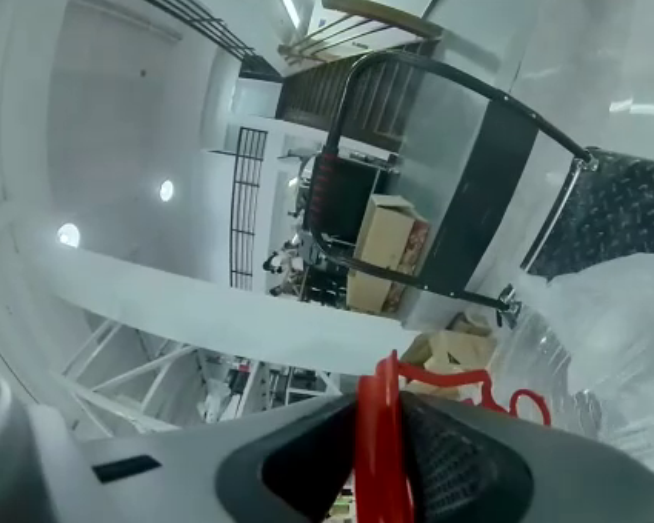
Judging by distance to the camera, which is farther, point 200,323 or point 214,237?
point 214,237

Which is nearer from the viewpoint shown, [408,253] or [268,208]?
[408,253]

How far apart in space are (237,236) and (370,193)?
6065mm

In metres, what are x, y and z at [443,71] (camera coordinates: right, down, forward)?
(0.213, -0.396, 0.364)

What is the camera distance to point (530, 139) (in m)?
0.361

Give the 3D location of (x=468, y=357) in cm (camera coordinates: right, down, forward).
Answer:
(49.4, 34.6, 68.4)

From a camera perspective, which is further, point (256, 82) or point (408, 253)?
point (256, 82)

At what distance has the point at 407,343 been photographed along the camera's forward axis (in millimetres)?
1085

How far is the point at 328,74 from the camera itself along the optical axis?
3.523 metres

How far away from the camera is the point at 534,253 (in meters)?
0.512

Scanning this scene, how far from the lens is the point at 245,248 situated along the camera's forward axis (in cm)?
751.6

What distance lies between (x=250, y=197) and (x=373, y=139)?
5.314 meters

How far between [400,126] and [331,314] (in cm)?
222.3

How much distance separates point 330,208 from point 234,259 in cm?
617.6

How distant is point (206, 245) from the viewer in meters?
7.390

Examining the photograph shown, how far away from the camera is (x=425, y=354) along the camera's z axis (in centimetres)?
80.0

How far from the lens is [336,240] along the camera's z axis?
2461 millimetres

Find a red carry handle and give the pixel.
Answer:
(374, 499)
